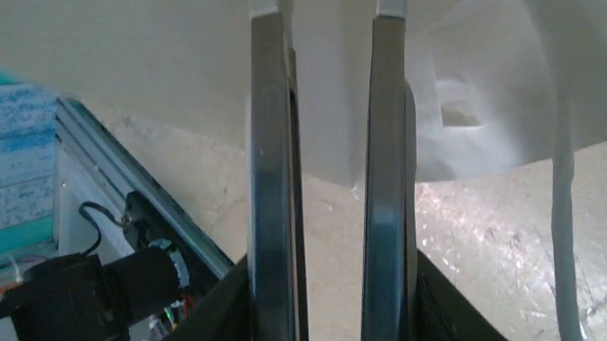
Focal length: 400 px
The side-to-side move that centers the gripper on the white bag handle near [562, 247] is 10.9 cm to the right.
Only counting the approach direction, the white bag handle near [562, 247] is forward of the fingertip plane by 7.4 cm.
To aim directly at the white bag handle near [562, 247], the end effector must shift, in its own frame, down.
